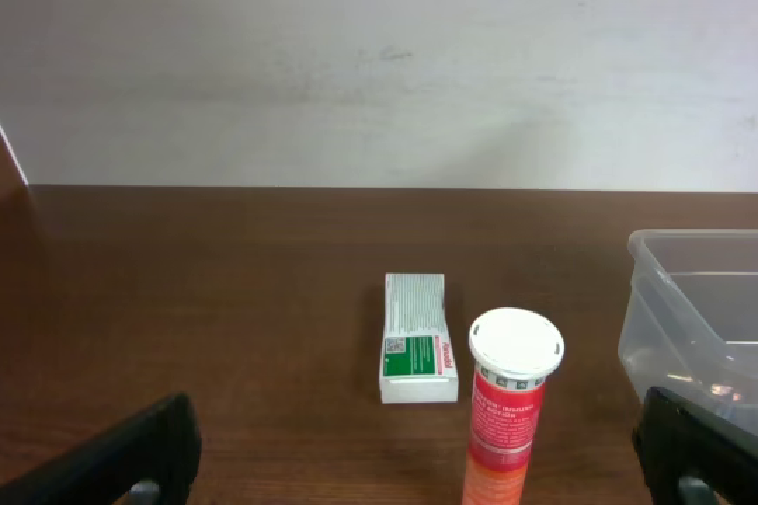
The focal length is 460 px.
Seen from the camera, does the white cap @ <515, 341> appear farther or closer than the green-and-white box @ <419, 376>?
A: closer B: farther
A: closer
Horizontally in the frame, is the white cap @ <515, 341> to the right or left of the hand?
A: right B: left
A: right
